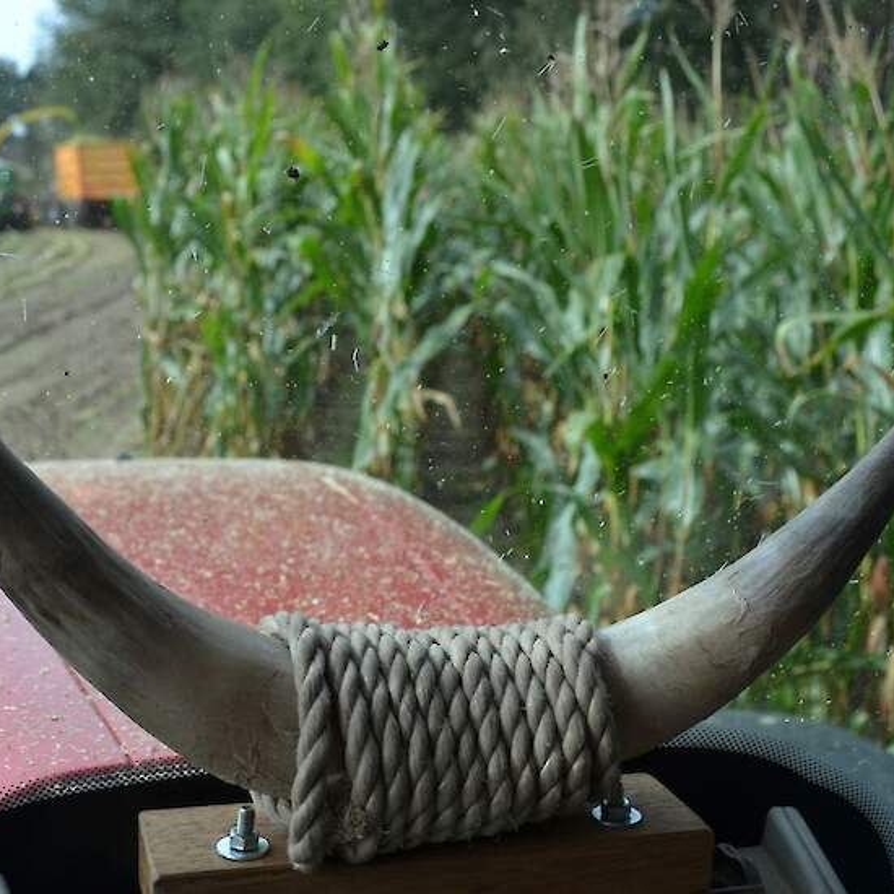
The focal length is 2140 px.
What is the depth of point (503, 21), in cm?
86.5
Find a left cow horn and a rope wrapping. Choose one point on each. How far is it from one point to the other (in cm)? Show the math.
Left cow horn: pixel (109, 600), depth ~ 65.0 cm
Rope wrapping: pixel (438, 733), depth ~ 69.5 cm
Gap in the image plane ~ 11.2 cm
Depth gap = 69.5 - 65.0 = 4.5 cm
Distance = sqrt(gap in the image plane**2 + depth gap**2) = sqrt(11.2**2 + 4.5**2) = 12.1 cm
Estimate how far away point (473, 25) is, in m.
0.86
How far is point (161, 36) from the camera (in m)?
0.82
